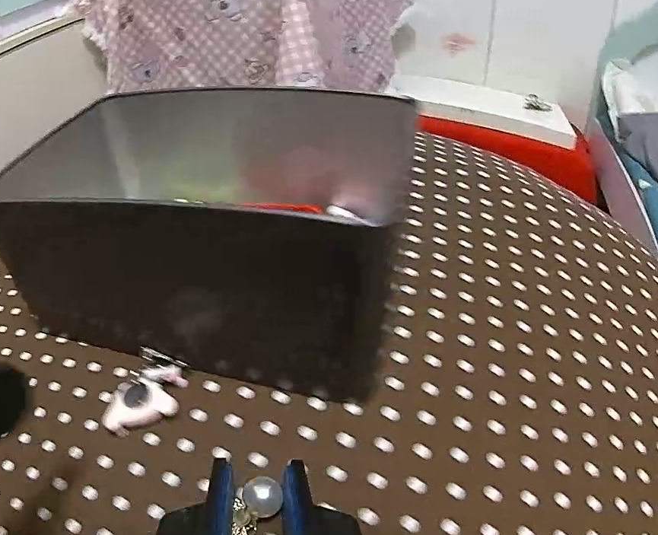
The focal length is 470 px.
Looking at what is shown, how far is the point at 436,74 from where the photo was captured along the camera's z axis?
149.9 centimetres

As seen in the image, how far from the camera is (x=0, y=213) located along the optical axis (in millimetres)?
129

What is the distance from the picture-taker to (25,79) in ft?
2.421

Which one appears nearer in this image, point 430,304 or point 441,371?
point 441,371

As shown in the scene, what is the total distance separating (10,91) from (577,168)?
1.385 metres

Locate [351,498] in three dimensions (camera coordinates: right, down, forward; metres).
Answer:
(0.008, 0.064, 0.121)

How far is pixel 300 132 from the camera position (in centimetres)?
19.1

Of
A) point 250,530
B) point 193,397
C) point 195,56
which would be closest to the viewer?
point 250,530

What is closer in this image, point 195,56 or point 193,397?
point 193,397

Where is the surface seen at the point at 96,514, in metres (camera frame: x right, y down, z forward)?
(-0.068, 0.071, 0.112)

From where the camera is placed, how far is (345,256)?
0.110m

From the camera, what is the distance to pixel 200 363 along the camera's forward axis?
0.499 feet

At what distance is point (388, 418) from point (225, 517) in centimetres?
7.2

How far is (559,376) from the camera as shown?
0.157 metres

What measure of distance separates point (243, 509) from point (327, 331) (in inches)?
2.16

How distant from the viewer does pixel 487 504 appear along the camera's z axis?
11.9 cm

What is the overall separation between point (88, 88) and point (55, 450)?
101.8 cm

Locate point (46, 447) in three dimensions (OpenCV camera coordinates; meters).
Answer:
(-0.095, 0.058, 0.129)

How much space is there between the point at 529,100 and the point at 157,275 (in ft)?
4.991

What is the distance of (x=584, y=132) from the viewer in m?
1.429

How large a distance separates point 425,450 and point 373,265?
0.064 metres

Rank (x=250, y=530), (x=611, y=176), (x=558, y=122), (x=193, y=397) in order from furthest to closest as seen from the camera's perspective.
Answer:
(x=558, y=122) → (x=611, y=176) → (x=193, y=397) → (x=250, y=530)

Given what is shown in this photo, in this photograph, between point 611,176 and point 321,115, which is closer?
point 321,115
